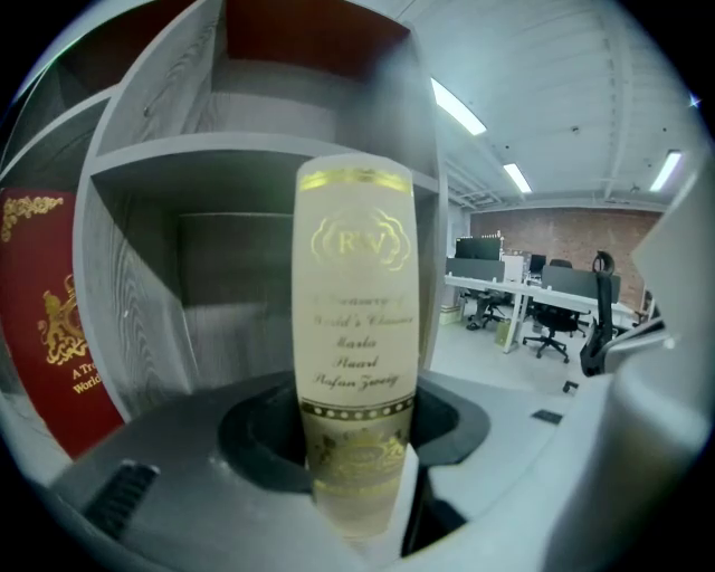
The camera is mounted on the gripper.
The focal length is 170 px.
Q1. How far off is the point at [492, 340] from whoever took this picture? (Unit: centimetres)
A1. 169.1 centimetres.

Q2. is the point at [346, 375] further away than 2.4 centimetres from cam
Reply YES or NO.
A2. YES.

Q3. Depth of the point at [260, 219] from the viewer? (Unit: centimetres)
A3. 17.8 centimetres.

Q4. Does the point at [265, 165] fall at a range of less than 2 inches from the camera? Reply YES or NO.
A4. NO.

